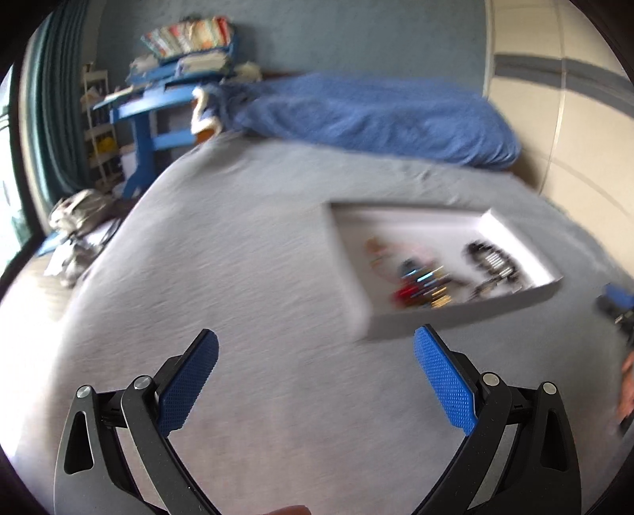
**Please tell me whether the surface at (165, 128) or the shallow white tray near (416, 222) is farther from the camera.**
surface at (165, 128)

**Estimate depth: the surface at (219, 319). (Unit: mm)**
190

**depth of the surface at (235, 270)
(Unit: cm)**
24.2

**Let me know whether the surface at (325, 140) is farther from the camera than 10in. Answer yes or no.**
yes

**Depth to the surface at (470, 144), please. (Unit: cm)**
74.7

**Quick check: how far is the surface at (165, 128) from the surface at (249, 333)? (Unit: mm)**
1871

